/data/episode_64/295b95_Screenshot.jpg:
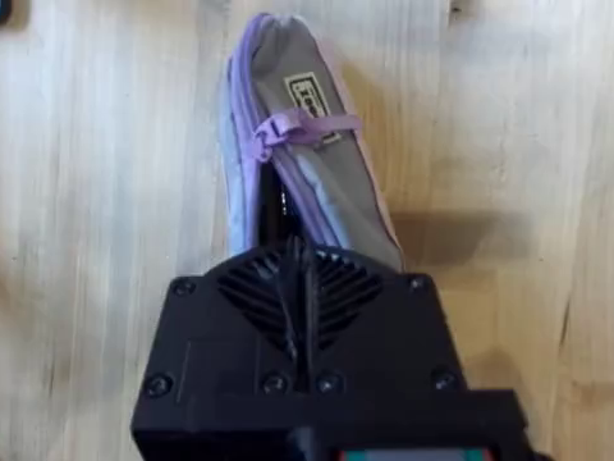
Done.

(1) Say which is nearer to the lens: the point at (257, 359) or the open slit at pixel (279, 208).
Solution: The point at (257, 359).
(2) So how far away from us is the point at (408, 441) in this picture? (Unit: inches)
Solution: 3.8 inches.
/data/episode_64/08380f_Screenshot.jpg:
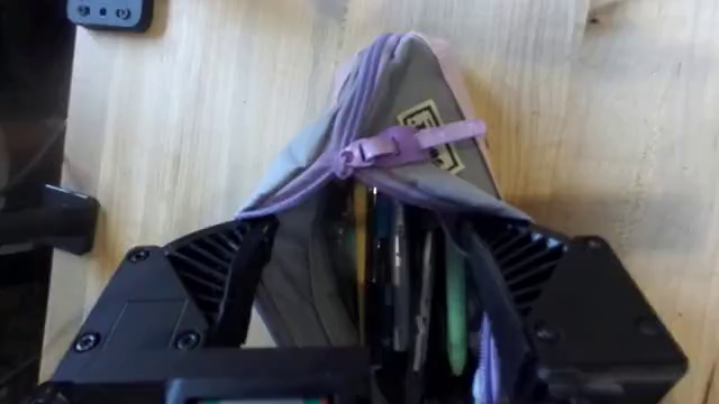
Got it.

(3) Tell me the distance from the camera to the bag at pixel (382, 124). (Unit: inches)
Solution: 8.0 inches.
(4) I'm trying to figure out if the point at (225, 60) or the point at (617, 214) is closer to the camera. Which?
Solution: The point at (617, 214).
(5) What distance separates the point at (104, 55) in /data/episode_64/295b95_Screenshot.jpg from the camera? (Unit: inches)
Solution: 12.3 inches.
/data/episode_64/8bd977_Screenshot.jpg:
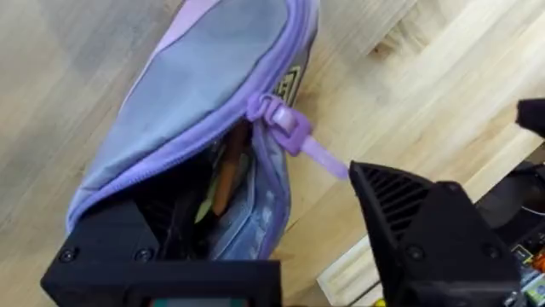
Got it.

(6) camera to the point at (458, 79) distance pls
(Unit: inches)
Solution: 12.6 inches.
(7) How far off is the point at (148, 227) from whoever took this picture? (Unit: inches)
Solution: 4.7 inches.
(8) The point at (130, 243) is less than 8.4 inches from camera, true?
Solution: Yes.
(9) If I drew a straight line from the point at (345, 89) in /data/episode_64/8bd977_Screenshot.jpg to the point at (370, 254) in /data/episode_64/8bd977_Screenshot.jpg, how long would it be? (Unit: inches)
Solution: 10.6 inches.
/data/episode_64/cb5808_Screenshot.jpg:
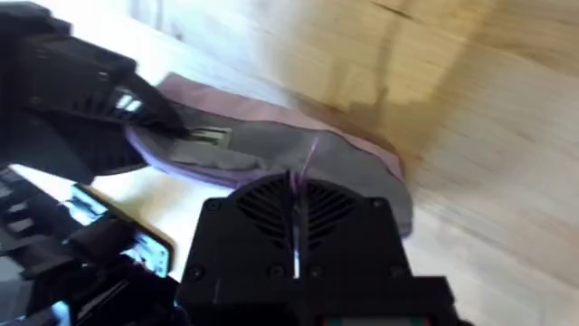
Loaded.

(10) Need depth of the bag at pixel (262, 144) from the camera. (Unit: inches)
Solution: 9.2 inches.
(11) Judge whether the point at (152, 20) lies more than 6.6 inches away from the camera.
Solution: Yes.
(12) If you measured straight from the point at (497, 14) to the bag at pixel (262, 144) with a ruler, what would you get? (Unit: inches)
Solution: 6.8 inches.
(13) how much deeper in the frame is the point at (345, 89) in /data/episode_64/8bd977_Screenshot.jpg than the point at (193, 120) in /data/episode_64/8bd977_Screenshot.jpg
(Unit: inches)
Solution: 4.7 inches.
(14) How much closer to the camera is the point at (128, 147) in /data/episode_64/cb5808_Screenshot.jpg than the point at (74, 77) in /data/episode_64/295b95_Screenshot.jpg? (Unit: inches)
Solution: 3.3 inches.
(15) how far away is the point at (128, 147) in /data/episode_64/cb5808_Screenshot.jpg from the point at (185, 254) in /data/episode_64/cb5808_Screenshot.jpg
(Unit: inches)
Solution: 11.3 inches.
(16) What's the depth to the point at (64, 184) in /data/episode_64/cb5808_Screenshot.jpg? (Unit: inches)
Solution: 21.1 inches.
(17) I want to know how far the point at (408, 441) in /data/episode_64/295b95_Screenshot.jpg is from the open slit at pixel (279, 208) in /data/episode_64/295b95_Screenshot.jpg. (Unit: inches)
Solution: 5.6 inches.
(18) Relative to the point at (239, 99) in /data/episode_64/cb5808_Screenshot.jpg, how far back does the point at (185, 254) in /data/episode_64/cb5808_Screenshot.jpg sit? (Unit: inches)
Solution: 8.2 inches.
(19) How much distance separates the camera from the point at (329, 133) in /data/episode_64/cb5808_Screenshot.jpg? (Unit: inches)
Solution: 9.6 inches.
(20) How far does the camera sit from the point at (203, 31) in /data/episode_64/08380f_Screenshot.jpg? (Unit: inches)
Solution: 11.5 inches.
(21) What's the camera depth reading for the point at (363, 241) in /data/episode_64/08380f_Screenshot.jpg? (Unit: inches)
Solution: 9.2 inches.
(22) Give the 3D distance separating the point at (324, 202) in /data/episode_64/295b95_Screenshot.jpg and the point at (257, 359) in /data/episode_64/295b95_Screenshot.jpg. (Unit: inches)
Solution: 4.4 inches.
